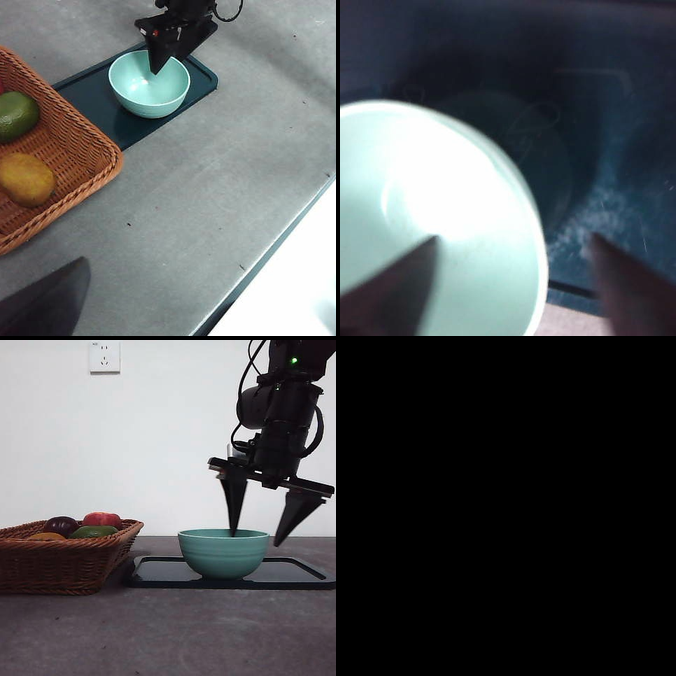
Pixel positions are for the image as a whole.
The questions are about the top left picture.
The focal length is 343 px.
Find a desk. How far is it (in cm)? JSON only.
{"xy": [221, 188], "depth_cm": 50.3}
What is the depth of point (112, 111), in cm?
54.2
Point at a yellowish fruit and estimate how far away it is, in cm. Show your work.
Pixel: (24, 178)
Opposite edges: (4, 158), (46, 199)
Span in pixels = √((46 − 4)² + (199 − 158)²) = 59 px
Real span ≈ 6.8 cm
Depth = focal length × real span / span in pixels = 343 × 6.8 / 59 = 39.5 cm
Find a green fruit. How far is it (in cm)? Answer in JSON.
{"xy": [7, 117], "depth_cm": 43.9}
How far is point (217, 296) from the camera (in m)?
0.419
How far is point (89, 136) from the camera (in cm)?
44.0
